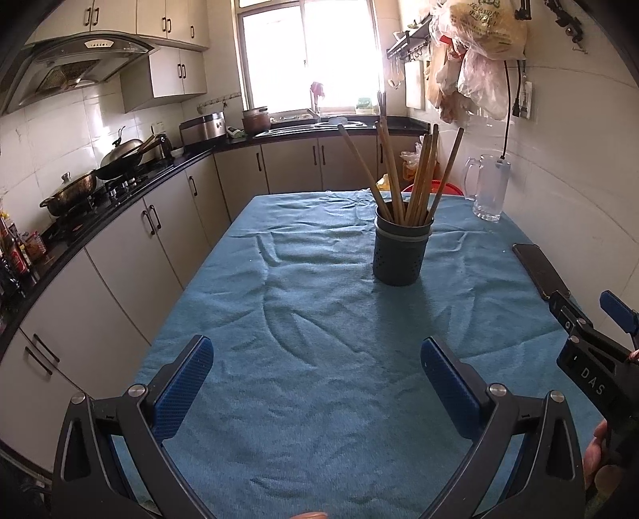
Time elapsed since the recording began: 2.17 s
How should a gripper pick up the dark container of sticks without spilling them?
Grip the container firmly around its sides, keep it upright and move it slowly so the sticks stay inside.
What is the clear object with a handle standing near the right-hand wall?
It is a clear mug with a handle.
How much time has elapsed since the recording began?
2.17 s
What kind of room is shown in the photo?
A kitchen
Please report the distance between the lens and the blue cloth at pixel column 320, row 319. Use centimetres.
31.5 cm
